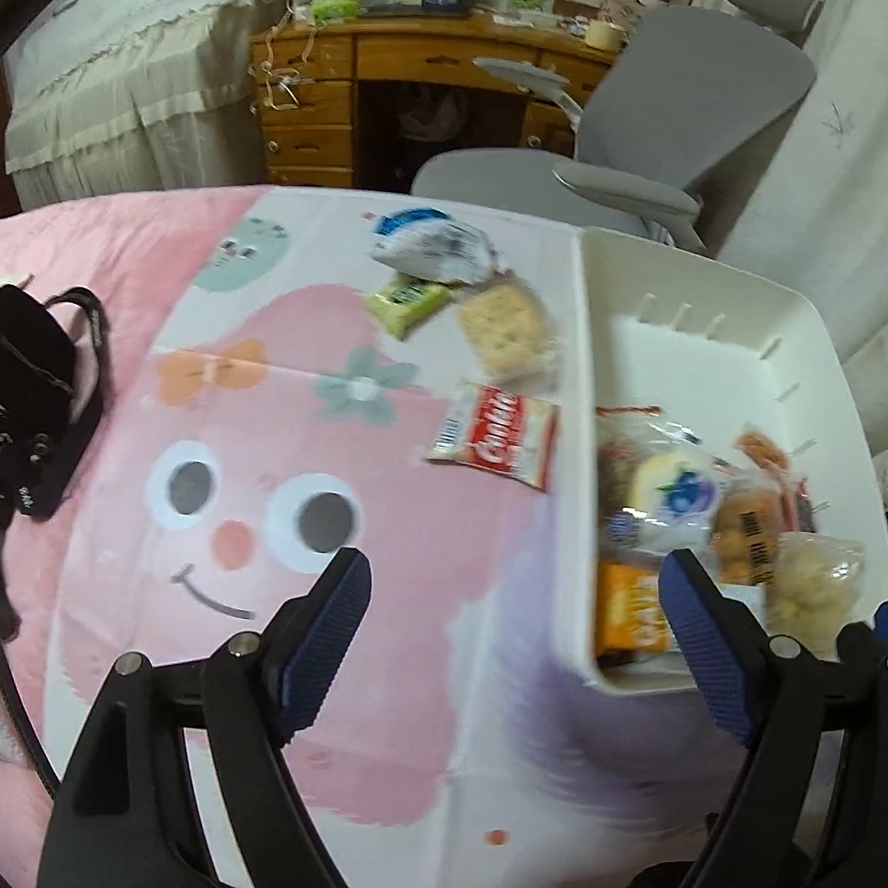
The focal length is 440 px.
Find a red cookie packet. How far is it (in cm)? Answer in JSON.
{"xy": [498, 441], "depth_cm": 29.7}
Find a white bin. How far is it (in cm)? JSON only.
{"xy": [693, 297], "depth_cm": 35.9}
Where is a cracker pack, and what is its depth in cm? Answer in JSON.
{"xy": [506, 326], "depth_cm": 32.5}
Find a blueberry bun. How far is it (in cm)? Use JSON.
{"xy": [679, 488], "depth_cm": 23.5}
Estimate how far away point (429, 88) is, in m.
1.189
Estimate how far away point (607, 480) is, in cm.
27.5
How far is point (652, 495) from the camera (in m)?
0.236
